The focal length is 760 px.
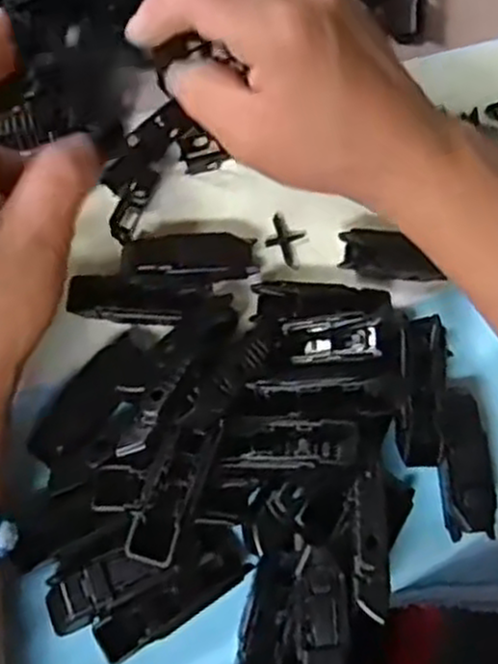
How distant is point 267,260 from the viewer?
0.387 meters

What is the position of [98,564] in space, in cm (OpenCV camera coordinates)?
(-6.0, 9.2, 31.8)

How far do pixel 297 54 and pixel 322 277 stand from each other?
121mm

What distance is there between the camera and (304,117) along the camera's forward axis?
30.3 cm

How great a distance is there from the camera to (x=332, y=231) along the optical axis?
391 millimetres

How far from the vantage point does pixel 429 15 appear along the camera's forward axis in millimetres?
438

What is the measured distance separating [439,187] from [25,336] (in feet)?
0.581

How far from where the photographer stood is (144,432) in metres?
0.328

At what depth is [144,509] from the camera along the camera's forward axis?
308mm

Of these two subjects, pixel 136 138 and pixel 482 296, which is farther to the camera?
pixel 136 138

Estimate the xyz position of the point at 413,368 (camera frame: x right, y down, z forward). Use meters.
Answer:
(0.075, 0.016, 0.347)

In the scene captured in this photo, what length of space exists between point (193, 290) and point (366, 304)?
8.4 cm

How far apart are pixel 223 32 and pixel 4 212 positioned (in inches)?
4.42

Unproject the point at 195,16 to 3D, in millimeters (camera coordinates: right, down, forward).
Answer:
(-22, -127, 298)

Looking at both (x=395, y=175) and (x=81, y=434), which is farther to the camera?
(x=81, y=434)

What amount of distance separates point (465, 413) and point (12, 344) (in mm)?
199

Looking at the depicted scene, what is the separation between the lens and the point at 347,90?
11.63 inches

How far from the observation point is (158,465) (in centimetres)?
31.8

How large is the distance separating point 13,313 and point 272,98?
0.435ft

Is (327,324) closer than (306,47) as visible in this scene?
No

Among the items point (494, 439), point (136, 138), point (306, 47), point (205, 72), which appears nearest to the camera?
point (306, 47)

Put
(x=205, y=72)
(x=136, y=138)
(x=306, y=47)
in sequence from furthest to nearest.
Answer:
(x=136, y=138)
(x=205, y=72)
(x=306, y=47)

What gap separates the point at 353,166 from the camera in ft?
1.020
